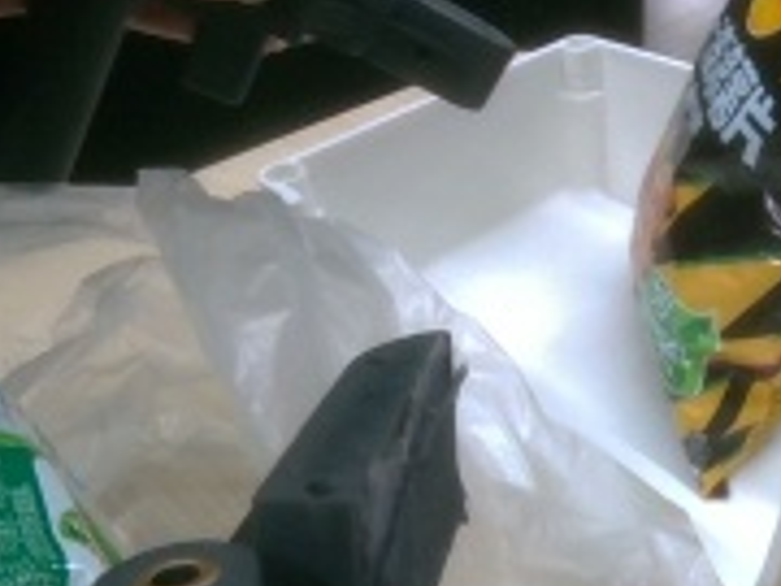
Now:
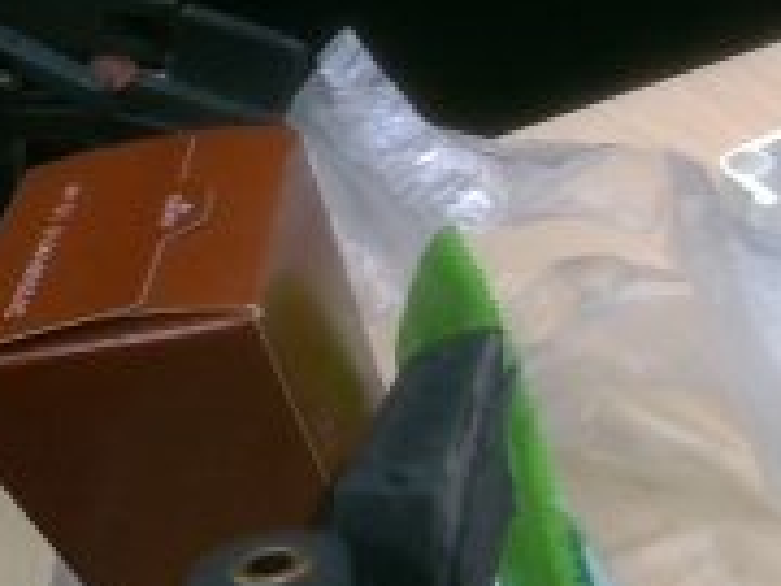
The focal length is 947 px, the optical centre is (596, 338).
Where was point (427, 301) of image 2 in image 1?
out of view
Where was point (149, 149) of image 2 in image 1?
moved
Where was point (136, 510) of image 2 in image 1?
out of view
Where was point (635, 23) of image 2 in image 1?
[300, 122]
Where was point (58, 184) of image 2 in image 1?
moved
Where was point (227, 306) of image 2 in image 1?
out of view
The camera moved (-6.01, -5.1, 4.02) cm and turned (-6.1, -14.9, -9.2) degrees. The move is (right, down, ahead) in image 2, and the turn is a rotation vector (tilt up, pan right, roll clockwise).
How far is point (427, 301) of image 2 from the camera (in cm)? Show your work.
In image 1: out of view, so can't triangulate
Depth ≈ 19.7 cm
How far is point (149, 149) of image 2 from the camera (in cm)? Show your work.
In image 1: it moved, so can't triangulate
Depth ≈ 16.4 cm
